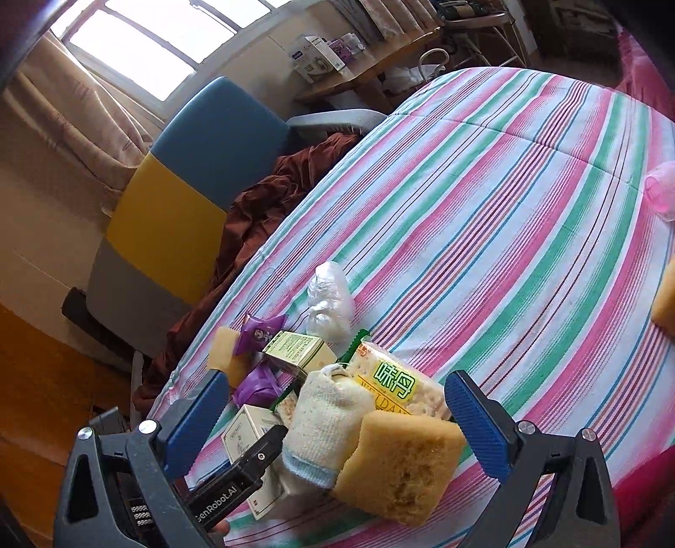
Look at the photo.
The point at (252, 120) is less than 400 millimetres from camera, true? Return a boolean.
false
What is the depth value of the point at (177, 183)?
706 millimetres
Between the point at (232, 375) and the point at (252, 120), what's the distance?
817 millimetres
